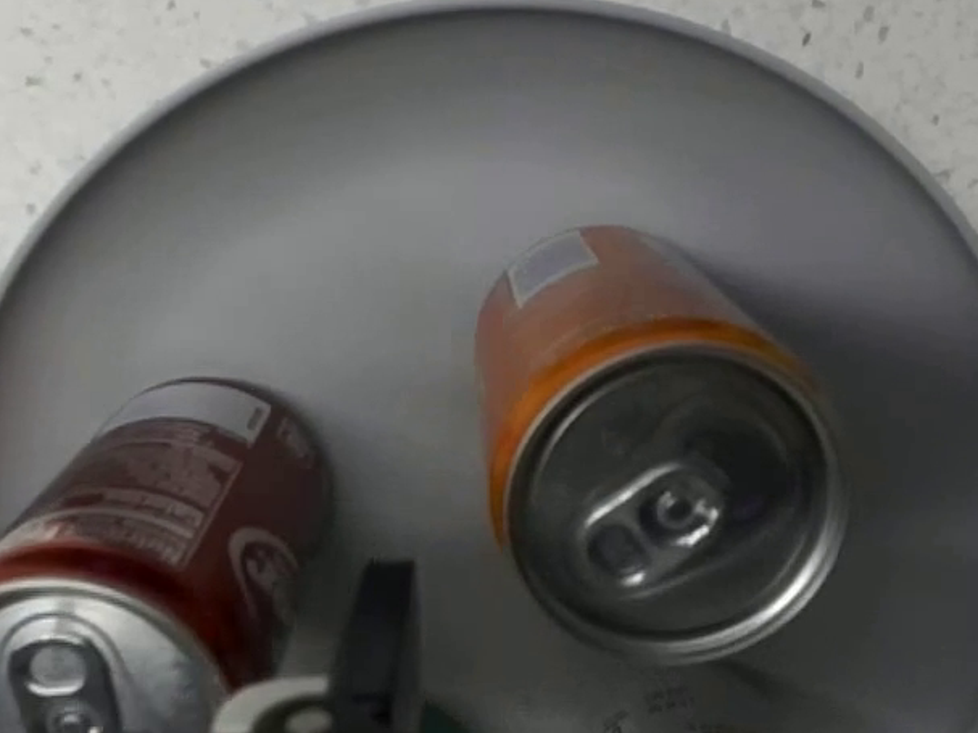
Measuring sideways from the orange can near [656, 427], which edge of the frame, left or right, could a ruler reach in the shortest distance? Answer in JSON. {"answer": "right"}
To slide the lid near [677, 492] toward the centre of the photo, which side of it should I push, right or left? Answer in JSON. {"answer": "right"}
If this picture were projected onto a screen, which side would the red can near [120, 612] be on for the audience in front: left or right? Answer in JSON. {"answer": "left"}
